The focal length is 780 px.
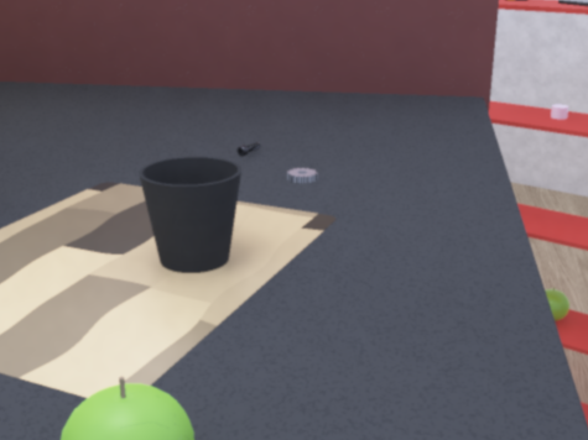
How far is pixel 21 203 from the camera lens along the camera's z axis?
0.776 metres

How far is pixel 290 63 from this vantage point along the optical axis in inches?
51.09

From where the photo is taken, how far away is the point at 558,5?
1.653 metres

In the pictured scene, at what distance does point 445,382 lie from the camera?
0.471m

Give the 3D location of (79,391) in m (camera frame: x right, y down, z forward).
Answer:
(-0.127, 0.102, 0.461)

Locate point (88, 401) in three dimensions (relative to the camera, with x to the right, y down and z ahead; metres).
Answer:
(-0.095, 0.083, 0.358)

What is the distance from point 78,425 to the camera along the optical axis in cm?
34.5

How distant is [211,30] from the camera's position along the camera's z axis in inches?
51.16

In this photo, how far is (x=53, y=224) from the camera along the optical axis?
72.0 cm

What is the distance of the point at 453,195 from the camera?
0.799 meters
